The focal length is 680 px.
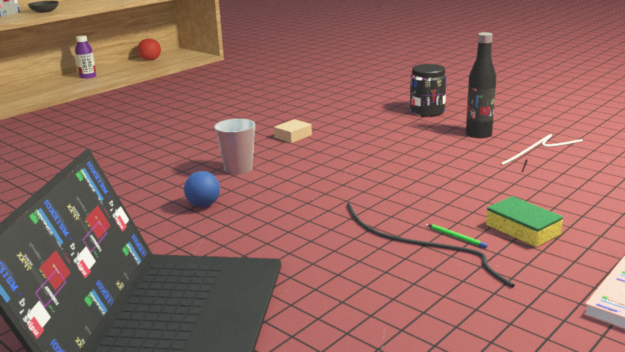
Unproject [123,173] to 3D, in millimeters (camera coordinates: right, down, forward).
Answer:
(-397, -5, 1436)

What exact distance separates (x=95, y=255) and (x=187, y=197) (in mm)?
308

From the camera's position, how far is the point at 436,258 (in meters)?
1.077

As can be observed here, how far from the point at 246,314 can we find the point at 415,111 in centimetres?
91.5

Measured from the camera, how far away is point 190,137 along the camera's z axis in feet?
5.320

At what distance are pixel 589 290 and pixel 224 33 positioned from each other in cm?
203.0

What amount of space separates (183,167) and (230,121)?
143mm

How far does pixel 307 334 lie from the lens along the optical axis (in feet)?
2.983

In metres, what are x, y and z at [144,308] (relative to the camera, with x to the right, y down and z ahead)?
(-0.235, 0.185, 0.955)

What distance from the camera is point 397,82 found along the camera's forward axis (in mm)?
1987

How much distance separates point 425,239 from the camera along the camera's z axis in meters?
1.131

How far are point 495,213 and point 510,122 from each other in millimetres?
558

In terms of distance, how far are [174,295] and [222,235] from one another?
206 mm

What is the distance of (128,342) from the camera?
2.909 feet

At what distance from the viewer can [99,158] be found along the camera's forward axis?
4.980ft

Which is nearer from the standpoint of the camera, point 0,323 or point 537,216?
point 0,323

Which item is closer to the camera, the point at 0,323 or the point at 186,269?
the point at 0,323

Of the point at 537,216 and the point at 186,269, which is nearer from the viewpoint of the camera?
the point at 186,269

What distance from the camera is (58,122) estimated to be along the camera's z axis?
69.37 inches

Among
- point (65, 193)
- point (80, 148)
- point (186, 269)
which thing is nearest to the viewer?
point (65, 193)

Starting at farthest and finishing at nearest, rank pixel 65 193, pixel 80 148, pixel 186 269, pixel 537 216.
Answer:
pixel 80 148
pixel 537 216
pixel 186 269
pixel 65 193

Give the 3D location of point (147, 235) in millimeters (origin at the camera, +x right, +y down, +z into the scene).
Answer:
(-285, 103, 1179)

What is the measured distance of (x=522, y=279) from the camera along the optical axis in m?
1.013
